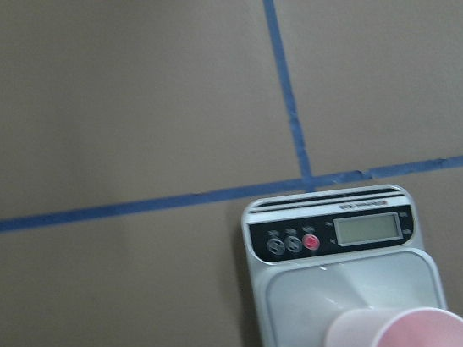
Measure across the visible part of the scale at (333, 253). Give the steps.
Actual size ≈ 14.9 cm
Opposite edges: (257, 312), (439, 279)
Size in pixels = sqrt((439 - 257)^2 + (312 - 279)^2) = 185 px
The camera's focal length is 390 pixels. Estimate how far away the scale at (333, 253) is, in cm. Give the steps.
Depth = focal length * actual size / size in pixels = 390 * 14.9 / 185 = 31.4 cm
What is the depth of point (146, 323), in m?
0.32
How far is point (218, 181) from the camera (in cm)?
34.2
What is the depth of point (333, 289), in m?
0.31
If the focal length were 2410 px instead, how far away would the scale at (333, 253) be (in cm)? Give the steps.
Depth = focal length * actual size / size in pixels = 2410 * 14.9 / 185 = 194.1 cm
